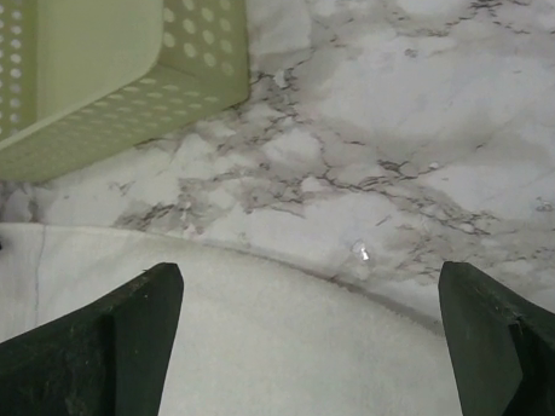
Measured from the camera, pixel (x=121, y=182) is 42.9 centimetres away.
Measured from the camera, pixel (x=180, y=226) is 37.8 centimetres away.
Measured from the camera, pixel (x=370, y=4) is 29.1 centimetres away.
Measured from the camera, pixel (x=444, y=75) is 25.8 centimetres away.
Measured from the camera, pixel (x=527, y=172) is 22.6 centimetres away.
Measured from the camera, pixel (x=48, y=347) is 9.1 centimetres away.
